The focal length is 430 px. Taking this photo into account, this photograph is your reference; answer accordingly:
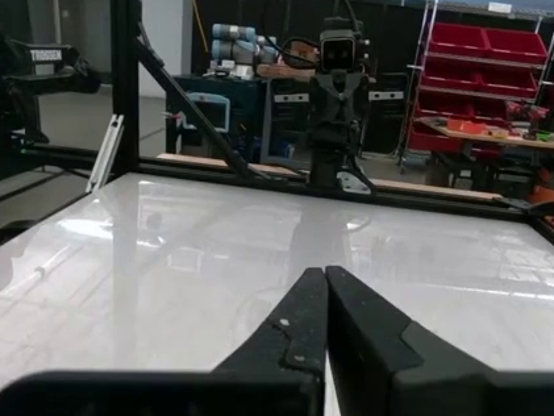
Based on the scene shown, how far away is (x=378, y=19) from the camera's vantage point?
3544 mm

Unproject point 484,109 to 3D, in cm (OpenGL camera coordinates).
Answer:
(170.9, 80.5, -348.6)

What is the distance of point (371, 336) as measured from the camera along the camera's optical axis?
2.69 inches

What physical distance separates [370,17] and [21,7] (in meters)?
2.584

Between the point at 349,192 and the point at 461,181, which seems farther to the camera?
the point at 461,181

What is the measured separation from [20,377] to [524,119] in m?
3.266

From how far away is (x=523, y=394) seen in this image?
35 mm

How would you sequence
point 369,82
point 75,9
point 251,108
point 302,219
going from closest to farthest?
1. point 369,82
2. point 302,219
3. point 251,108
4. point 75,9

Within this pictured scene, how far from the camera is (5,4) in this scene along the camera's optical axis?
2.660m

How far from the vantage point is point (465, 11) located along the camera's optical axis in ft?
11.477

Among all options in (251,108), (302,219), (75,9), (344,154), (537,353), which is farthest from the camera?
(75,9)

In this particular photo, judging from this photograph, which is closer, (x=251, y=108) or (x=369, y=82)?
(x=369, y=82)

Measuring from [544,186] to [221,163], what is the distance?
2.595m

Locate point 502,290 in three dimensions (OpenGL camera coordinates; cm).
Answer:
(26.3, -9.6, -49.4)

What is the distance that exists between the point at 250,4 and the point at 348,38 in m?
3.320

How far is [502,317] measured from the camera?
1.434 ft

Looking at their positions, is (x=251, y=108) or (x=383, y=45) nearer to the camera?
(x=251, y=108)

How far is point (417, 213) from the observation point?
71.0 centimetres

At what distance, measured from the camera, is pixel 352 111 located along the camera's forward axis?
0.533 m

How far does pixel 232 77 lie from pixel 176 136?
1.815ft

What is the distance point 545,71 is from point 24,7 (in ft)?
13.088

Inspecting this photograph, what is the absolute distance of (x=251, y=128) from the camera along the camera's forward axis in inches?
104.30

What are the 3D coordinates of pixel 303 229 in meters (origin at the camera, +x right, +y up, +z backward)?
(0.037, -0.031, -0.605)
